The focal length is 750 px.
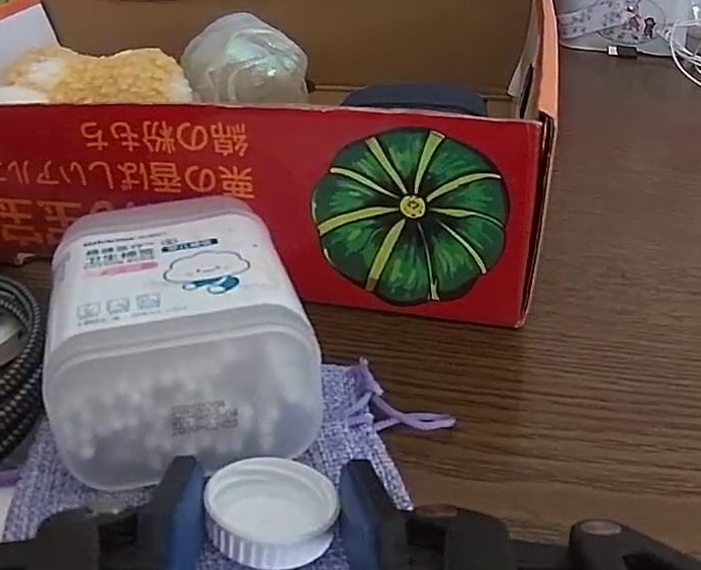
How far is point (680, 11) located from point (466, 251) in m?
0.406

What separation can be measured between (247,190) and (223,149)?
0.015m

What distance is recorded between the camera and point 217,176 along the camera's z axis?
0.751ft

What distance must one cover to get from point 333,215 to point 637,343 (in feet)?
0.347

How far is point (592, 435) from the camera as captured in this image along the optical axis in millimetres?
197

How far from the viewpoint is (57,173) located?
242mm

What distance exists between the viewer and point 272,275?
0.180 metres

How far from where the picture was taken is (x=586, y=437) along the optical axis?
0.642ft

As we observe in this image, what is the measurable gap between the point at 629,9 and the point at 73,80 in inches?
15.74

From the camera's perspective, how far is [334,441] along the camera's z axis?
184 mm

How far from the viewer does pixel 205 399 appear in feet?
0.514

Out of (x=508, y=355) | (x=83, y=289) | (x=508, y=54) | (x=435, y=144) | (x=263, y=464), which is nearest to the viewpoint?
(x=263, y=464)

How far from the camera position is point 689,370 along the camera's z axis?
218 millimetres

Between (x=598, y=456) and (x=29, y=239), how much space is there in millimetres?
210

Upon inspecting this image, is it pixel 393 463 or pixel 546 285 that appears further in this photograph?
pixel 546 285

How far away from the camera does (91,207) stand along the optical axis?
0.248 meters

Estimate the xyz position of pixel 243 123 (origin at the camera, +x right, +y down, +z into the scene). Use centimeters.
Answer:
(-3.1, -4.7, 21.5)

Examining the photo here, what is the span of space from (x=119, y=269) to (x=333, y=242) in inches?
2.87

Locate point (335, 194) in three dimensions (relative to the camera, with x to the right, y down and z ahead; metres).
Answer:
(-0.004, -0.027, 0.222)

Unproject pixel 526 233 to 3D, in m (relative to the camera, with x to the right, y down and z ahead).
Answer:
(0.052, -0.015, 0.216)

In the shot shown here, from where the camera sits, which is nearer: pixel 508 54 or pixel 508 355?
pixel 508 355

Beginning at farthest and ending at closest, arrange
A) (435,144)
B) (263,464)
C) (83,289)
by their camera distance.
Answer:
(435,144) → (83,289) → (263,464)

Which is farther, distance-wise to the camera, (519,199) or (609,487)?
(519,199)
